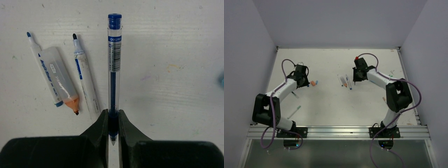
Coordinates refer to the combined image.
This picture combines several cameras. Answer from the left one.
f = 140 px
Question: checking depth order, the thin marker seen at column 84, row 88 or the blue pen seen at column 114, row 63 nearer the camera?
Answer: The blue pen

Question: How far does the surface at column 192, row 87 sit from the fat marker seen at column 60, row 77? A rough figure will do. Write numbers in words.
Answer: Seven inches

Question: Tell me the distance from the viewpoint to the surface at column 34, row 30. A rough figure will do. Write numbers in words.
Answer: Seven inches

